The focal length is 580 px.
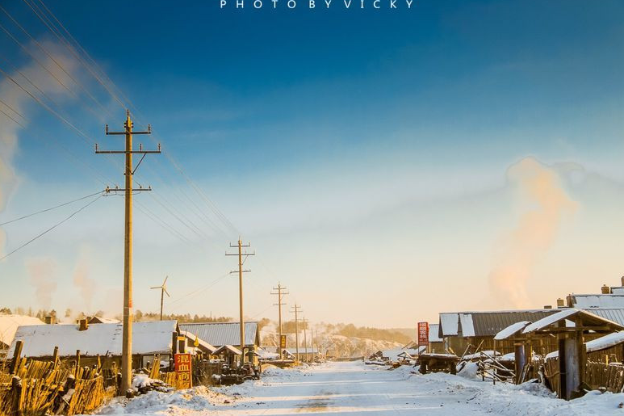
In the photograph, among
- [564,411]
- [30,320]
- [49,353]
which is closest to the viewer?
[564,411]

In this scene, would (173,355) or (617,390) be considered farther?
(173,355)

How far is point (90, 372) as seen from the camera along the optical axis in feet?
65.7

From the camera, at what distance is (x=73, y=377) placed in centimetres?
1816

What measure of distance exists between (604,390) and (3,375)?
58.9 feet

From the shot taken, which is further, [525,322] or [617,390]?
[525,322]

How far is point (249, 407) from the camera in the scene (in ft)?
73.9

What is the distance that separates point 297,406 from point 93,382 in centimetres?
753

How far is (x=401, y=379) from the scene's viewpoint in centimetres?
4458

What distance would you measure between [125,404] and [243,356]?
2693 cm

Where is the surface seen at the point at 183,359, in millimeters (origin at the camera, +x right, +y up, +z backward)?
(-6156, -7240, -28004)

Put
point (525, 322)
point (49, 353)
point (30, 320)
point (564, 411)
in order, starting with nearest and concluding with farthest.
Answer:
point (564, 411) < point (525, 322) < point (49, 353) < point (30, 320)

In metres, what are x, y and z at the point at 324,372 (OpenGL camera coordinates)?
(1.35, -18.36, -65.01)

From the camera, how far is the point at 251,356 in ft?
236

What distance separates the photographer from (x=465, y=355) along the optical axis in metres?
52.7

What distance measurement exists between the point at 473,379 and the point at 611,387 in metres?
20.7

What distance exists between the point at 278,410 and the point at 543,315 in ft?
185

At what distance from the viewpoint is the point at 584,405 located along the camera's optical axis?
15.5 m

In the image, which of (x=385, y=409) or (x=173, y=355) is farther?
(x=173, y=355)

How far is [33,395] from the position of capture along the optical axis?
650 inches

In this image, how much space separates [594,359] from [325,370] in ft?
172

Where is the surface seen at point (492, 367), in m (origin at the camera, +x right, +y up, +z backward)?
(11.45, -10.07, -36.84)

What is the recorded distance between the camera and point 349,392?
3007 centimetres
